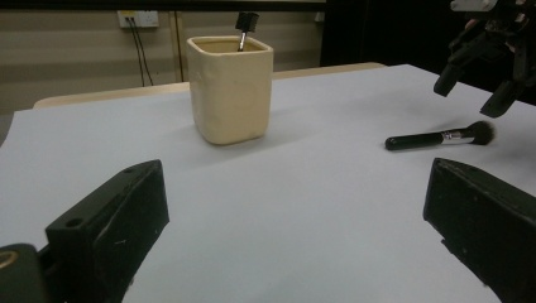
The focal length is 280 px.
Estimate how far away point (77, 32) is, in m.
1.157
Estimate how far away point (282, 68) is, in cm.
184.9
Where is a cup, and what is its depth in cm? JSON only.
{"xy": [231, 89], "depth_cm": 28.8}
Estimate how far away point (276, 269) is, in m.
0.197
